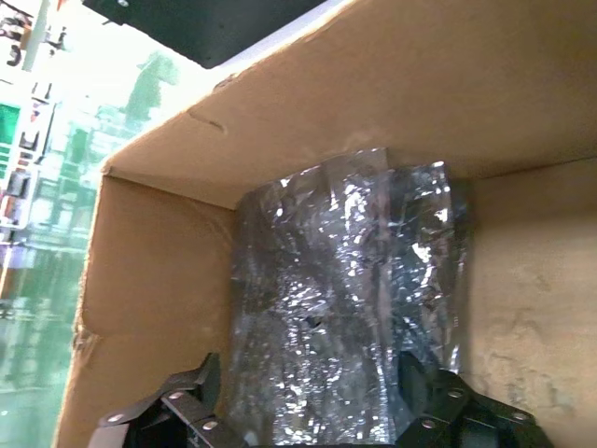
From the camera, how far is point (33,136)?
Point (33,136) sits about 490.4 centimetres away.
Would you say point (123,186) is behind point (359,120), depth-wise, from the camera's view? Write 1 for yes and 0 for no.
1
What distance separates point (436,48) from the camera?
Point (436,48) sits about 11.7 centimetres away.
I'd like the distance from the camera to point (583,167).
The camera is 18.8 centimetres from point (583,167).
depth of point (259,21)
39.5 centimetres, roughly.
